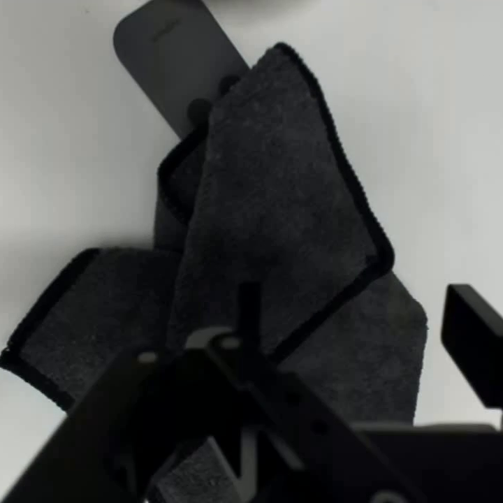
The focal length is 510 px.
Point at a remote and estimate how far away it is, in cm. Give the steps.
Location: (168, 59)
Endpoints: (140, 87), (219, 26)
Size in pixels = √((219 − 140)² + (87 − 26)²) = 100 px
Physical size ≈ 4.7 cm
Depth = focal length × physical size ÷ size in pixels = 510 × 4.7 ÷ 100 = 24.0 cm
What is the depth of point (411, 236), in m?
0.280
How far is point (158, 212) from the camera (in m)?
0.228
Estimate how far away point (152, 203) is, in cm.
22.9
